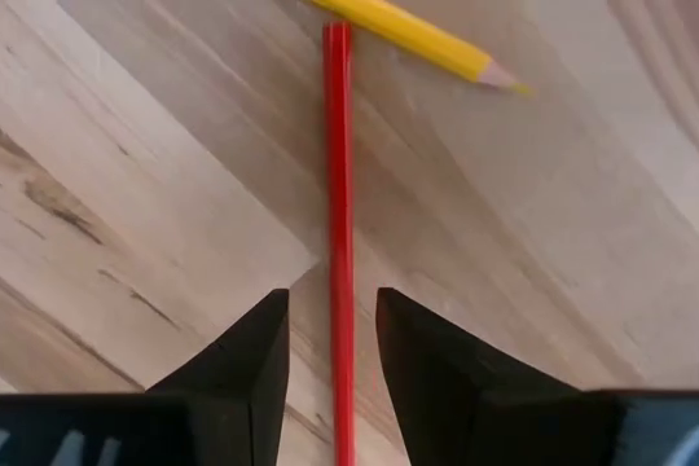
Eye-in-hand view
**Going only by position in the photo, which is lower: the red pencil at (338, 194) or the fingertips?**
The fingertips.

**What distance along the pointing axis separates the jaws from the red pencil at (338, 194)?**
2.7 cm.

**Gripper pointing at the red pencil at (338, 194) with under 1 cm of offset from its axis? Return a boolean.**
False

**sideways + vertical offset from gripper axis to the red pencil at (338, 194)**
0.1 cm to the right, 2.2 cm up.

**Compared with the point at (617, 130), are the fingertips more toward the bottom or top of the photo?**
Bottom.

